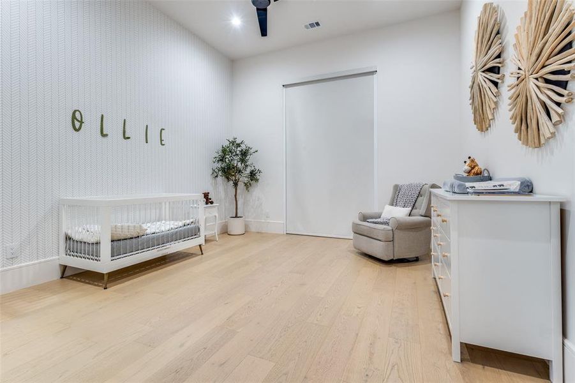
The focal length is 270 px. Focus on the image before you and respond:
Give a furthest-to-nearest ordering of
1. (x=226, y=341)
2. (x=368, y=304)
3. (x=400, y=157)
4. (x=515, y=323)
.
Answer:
1. (x=400, y=157)
2. (x=368, y=304)
3. (x=226, y=341)
4. (x=515, y=323)

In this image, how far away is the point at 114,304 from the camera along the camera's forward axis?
2.00m

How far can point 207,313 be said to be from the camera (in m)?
1.85

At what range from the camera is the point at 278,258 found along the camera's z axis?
3186mm

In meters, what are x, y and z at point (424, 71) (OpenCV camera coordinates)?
(1.91, -1.67, 3.73)

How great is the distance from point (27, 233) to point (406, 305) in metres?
3.20

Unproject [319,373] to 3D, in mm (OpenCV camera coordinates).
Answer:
(151, 863, 1267)

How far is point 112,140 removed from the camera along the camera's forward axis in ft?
9.86

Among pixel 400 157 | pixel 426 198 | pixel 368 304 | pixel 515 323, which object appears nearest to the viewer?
pixel 515 323

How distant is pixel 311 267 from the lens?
2.84 meters

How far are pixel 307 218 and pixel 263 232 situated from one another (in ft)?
2.85

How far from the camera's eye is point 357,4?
343cm

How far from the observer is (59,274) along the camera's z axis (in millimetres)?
2553

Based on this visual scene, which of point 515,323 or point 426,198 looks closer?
point 515,323

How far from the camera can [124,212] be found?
9.72 feet

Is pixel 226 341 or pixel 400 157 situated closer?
pixel 226 341

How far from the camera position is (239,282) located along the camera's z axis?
7.93 ft

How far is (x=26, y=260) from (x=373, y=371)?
114 inches

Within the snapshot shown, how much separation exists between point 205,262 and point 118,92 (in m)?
2.19

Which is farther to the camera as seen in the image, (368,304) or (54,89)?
(54,89)

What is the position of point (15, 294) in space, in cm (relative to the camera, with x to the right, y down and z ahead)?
(-221, 84, 217)

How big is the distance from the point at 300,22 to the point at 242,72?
156cm

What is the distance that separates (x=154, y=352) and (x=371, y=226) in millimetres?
2330
